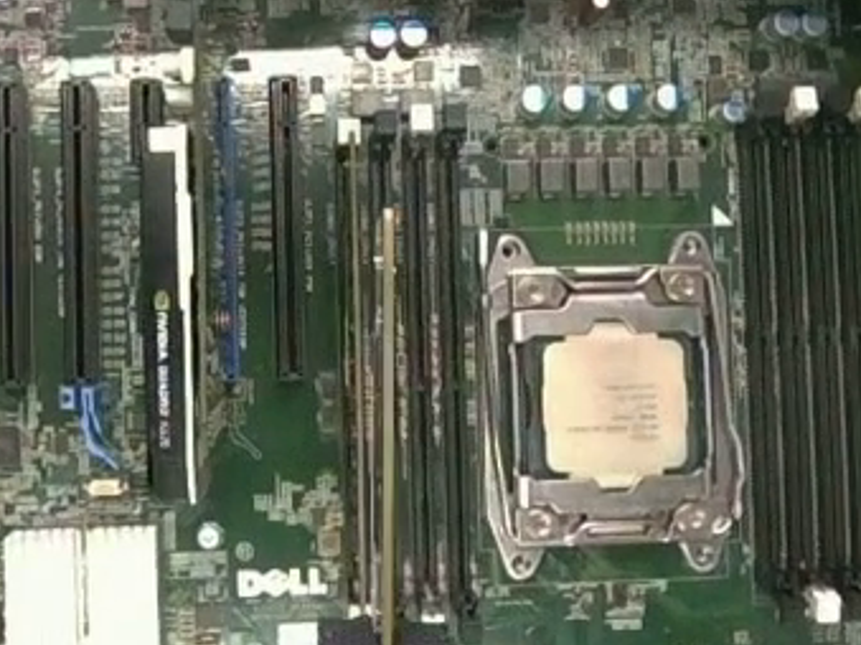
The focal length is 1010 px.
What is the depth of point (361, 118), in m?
0.304
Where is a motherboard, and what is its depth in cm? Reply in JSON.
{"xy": [275, 364], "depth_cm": 29.9}
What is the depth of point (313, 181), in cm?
30.5
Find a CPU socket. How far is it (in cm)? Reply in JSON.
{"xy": [608, 410], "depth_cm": 29.8}
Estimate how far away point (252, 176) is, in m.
0.305
